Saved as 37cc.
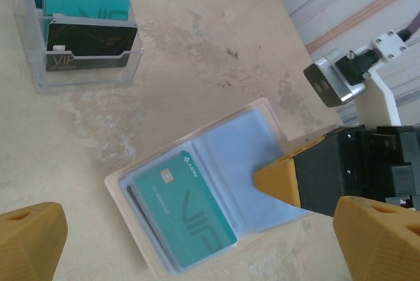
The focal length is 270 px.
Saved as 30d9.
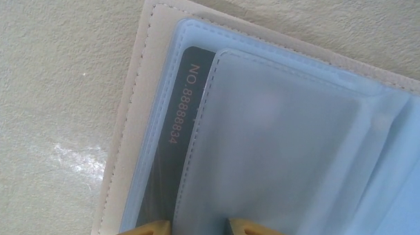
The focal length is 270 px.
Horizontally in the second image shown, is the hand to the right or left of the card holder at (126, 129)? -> Right.
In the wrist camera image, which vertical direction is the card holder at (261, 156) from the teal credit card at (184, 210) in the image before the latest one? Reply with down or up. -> Up.
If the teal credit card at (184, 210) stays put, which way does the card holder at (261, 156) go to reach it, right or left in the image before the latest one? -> Left.
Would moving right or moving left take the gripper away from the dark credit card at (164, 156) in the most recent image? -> Right.
